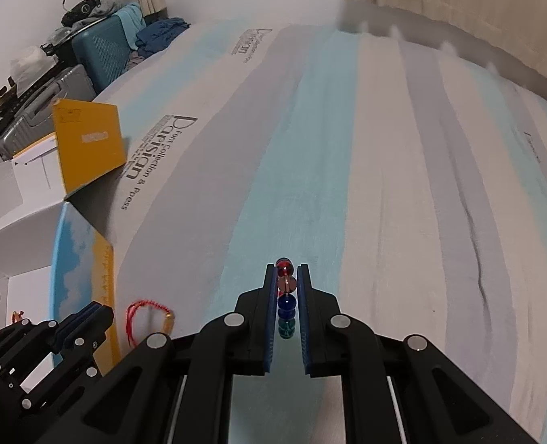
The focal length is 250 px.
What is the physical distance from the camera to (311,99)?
0.51 m

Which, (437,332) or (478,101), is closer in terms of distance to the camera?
(437,332)

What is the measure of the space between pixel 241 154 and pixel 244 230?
0.497ft

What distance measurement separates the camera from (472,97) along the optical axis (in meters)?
0.52

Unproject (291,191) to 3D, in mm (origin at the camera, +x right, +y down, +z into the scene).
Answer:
(26, -45, 363)

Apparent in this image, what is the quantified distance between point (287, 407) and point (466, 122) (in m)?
0.72

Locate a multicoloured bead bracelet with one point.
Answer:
(286, 304)

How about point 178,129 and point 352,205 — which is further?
point 178,129

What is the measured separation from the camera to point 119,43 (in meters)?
0.69

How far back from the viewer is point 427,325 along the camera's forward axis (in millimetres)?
239

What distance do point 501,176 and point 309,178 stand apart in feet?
1.45

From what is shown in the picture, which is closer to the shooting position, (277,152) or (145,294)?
(145,294)

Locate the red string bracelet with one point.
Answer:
(132,312)

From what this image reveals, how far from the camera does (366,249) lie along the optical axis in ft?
0.99

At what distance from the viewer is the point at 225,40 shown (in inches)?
28.68

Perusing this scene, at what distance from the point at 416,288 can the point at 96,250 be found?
1.360 ft

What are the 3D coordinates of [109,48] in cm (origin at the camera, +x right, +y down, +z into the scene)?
(-68.4, -68.1, 65.3)

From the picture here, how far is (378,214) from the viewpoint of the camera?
0.33 m

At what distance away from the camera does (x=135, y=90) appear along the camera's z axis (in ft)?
1.99
